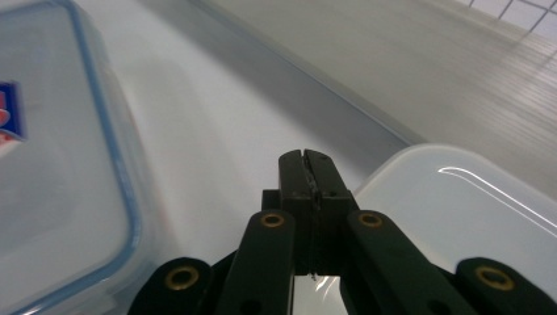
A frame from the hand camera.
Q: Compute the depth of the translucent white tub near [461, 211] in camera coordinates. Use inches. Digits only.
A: 6.8
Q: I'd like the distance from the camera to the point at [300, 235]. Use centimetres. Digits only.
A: 8.0
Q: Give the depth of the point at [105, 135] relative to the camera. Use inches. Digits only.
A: 8.4
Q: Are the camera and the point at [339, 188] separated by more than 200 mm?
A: No.
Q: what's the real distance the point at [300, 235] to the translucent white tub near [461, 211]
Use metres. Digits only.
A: 0.140
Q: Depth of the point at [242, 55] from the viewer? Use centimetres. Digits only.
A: 25.3
